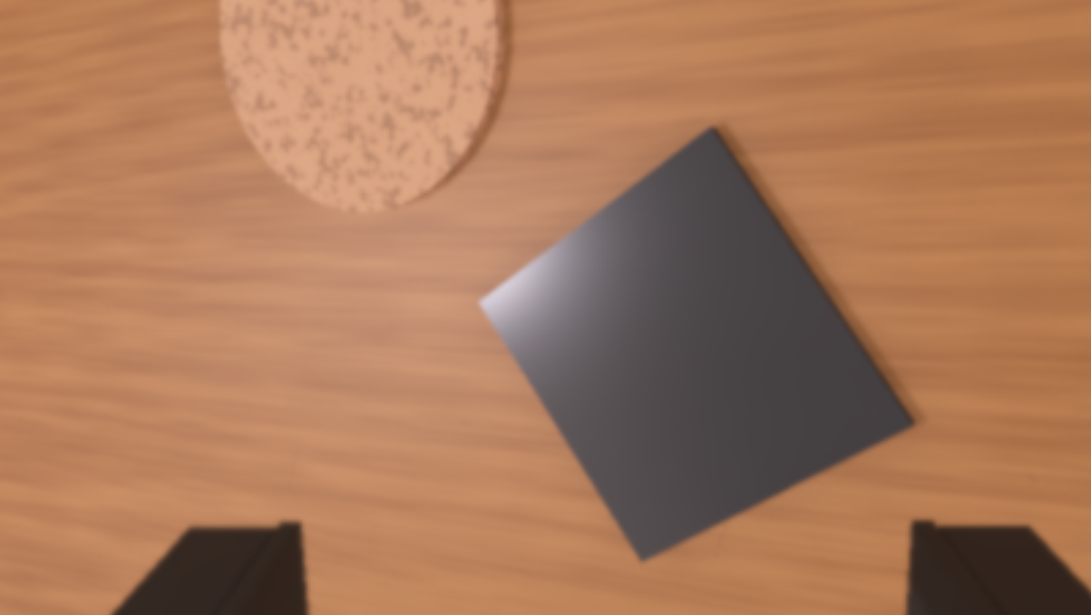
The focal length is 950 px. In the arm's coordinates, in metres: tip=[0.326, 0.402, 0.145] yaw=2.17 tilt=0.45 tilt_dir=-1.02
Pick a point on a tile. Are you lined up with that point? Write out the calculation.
Tile: pixel (692, 352)
Going straight down, the gripper lands at: (866, 309)
Offset right in the image ≈ -0.042 m
Offset up in the image ≈ -0.014 m
Image right, in the arm's axes = (cos(yaw), sin(yaw)) = (cos(2.17), sin(2.17)) = (-0.564, 0.826)
Image up, in the arm's axes = (-sin(yaw), cos(yaw)) = (-0.826, -0.564)
Move = offset right · image right + offset up · image up = -0.042 · (-0.564, 0.826) + (-0.014) · (-0.826, -0.564) = (0.035, -0.027) m
New position = tip + move = (0.326, 0.402) + (0.035, -0.027) = (0.361, 0.375) m
Length of the move = √(0.035² + (-0.027)²) = 0.044 m
Lined up (within 0.02 m)? 0.044 ≥ 0.02, so no
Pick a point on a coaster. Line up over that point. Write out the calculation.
Coaster: pixel (360, 31)
Going straight down, the gripper lands at: (866, 309)
Offset right in the image ≈ -0.142 m
Offset up in the image ≈ 0.069 m
Image right, in the arm's axes = (cos(yaw), sin(yaw)) = (cos(2.17), sin(2.17)) = (-0.564, 0.826)
Image up, in the arm's axes = (-sin(yaw), cos(yaw)) = (-0.826, -0.564)
Move = offset right · image right + offset up · image up = -0.142 · (-0.564, 0.826) + 0.069 · (-0.826, -0.564) = (0.023, -0.156) m
New position = tip + move = (0.326, 0.402) + (0.023, -0.156) = (0.349, 0.246) m
Length of the move = √(0.023² + (-0.156)²) = 0.158 m
Lined up to begin with (within 0.02 m)? 0.158 ≥ 0.02, so no
